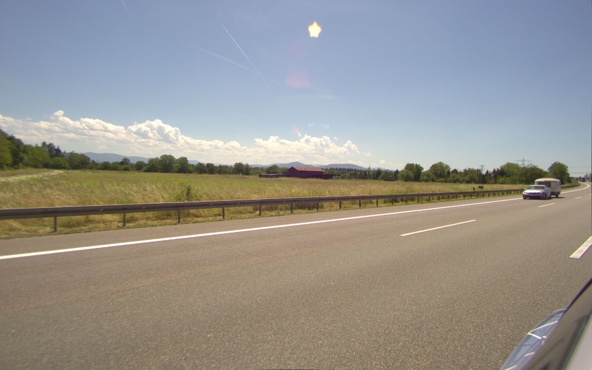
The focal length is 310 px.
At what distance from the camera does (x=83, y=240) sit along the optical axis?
7.98 m

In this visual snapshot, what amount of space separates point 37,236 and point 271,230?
21.5 ft

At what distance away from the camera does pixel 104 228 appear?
990 cm

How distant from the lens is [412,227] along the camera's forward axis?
10401mm

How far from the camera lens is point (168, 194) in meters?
14.9

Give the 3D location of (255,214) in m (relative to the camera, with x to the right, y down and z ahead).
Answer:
(-1.71, 1.50, 14.25)

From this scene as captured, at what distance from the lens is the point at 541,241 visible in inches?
306

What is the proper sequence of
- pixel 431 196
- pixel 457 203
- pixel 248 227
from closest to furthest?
pixel 248 227
pixel 457 203
pixel 431 196

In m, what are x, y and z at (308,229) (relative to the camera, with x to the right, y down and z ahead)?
(0.53, 1.49, 9.94)

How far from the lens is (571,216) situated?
45.2 feet

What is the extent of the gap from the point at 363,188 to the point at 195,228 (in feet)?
63.0

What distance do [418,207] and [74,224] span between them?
17456mm

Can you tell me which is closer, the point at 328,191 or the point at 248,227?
the point at 248,227

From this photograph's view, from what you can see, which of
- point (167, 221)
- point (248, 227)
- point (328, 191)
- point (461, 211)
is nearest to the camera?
point (248, 227)

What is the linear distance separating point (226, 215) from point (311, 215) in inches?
157

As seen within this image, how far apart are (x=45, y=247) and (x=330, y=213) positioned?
36.6 feet

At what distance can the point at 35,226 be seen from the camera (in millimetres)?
10824

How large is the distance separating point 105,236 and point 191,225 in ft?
9.35

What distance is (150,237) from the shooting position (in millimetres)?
8543

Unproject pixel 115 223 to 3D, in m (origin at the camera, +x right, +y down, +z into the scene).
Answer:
(-6.70, 1.54, 11.61)

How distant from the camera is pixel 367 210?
16789mm

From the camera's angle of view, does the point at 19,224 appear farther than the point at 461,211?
No

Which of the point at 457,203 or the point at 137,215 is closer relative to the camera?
the point at 137,215
